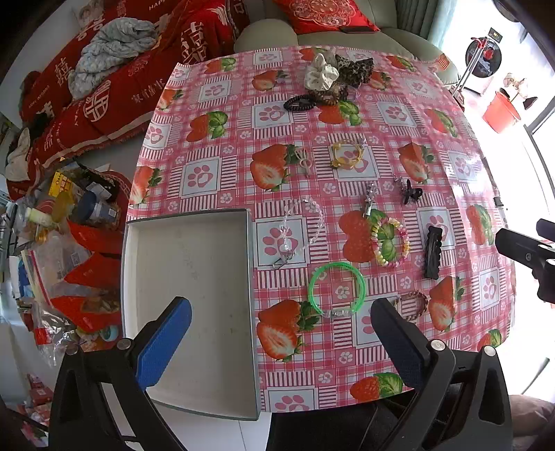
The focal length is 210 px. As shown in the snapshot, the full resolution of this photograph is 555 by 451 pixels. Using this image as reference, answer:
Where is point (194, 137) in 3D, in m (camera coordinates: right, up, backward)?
(-0.164, 0.191, -0.358)

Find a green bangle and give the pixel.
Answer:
(336,290)

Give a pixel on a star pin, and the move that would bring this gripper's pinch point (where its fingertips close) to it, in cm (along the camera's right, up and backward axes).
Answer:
(369, 200), offset (13.1, 8.8, -15.8)

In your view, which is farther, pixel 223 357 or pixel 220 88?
pixel 220 88

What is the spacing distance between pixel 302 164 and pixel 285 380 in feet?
1.057

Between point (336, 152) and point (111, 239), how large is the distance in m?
0.587

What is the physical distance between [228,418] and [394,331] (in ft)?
0.894

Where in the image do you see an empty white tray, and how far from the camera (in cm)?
(222, 392), 24.4 cm

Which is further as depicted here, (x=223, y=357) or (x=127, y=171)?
(x=127, y=171)

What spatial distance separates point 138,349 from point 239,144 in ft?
1.138

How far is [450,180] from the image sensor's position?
0.961 ft

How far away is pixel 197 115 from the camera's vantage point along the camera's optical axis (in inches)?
14.81

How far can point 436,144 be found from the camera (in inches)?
12.27

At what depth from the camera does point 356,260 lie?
0.280m

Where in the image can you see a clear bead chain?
[302,236]

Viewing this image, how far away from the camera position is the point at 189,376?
0.827 feet

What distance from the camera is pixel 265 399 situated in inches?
9.58

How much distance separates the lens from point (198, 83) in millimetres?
405

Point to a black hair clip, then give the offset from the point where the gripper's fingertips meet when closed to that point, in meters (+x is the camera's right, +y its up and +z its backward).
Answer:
(433, 252), offset (0.233, 0.012, -0.134)

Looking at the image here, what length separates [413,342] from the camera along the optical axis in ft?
0.215

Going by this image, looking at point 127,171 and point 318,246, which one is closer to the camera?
point 318,246

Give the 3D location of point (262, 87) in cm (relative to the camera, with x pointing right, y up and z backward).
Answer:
(-3.7, 32.0, -37.8)

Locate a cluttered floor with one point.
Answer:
(62, 243)
